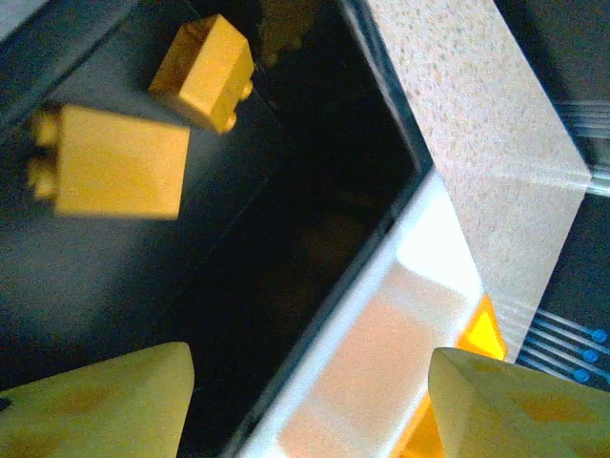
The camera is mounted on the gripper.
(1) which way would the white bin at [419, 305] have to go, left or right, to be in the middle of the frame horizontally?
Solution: Left.
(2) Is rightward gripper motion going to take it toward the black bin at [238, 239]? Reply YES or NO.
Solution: NO.
